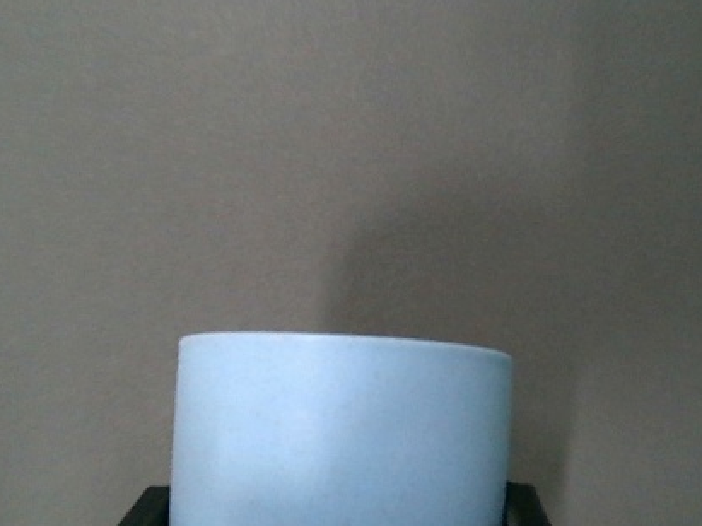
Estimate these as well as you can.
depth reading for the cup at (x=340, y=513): 11 cm
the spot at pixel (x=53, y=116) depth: 24 cm
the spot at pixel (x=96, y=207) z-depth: 24 cm
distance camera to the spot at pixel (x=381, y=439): 11 cm
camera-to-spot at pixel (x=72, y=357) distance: 24 cm
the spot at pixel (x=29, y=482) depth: 24 cm
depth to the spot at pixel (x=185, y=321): 24 cm
